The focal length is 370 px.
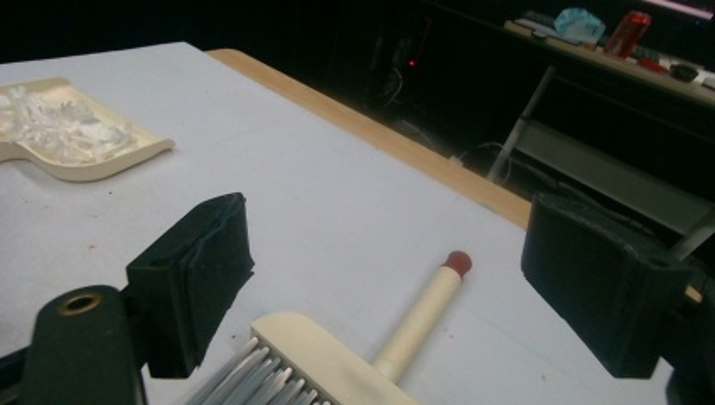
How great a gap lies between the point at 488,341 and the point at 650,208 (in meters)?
1.551

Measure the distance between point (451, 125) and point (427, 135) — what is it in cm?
15.5

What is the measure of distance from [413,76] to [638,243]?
208.3 cm

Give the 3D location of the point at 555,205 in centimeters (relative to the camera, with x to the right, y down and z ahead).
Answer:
(4.8, 0.1, 8.7)

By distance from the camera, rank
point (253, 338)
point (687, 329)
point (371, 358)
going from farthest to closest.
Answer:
point (371, 358) → point (253, 338) → point (687, 329)

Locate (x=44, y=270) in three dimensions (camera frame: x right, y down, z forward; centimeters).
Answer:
(-21.2, 4.7, 24.7)

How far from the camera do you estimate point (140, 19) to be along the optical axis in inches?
37.49

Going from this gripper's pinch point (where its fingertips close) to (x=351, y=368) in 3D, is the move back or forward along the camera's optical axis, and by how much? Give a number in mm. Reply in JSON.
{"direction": "forward", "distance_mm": 104}

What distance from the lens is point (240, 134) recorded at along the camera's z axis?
43.1cm

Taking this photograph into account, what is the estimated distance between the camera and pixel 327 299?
28.0 centimetres

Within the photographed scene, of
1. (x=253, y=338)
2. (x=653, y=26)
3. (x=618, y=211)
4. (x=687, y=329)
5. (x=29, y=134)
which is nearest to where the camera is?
(x=687, y=329)

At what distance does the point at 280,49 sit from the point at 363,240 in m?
1.313

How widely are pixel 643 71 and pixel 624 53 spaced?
0.314 ft

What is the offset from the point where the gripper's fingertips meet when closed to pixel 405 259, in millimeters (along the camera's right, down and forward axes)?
(35, 45, 218)

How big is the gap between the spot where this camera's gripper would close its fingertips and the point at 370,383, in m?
0.140

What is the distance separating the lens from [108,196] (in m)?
0.310

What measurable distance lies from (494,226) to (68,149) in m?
0.412

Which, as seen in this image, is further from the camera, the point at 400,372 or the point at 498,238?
the point at 498,238

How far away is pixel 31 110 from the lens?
0.330 metres

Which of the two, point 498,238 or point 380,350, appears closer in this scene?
point 380,350

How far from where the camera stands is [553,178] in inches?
72.60

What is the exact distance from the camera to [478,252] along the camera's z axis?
1.178 ft

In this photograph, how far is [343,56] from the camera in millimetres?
1623

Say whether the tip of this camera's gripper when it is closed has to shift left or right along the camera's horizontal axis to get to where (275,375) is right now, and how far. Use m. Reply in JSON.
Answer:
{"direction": "left", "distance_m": 0.056}

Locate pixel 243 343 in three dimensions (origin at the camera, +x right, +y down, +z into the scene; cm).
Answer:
(-7.4, 9.2, 23.9)

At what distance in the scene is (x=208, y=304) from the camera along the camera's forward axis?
7.6 cm

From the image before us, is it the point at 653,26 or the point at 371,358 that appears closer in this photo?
the point at 371,358
